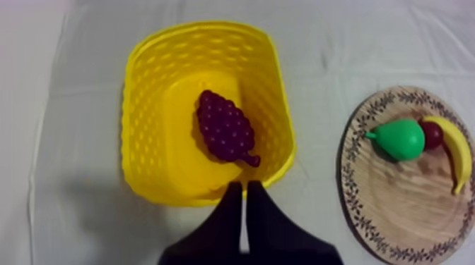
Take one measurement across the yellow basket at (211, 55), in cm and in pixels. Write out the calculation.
Physical size ≈ 19.1 cm
Edges: (122, 129), (285, 96)
Size in the image = √((285 − 122)² + (129 − 96)²) = 166 px
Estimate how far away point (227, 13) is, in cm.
48.8
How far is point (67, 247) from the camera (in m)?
0.35
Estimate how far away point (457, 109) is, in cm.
43.2
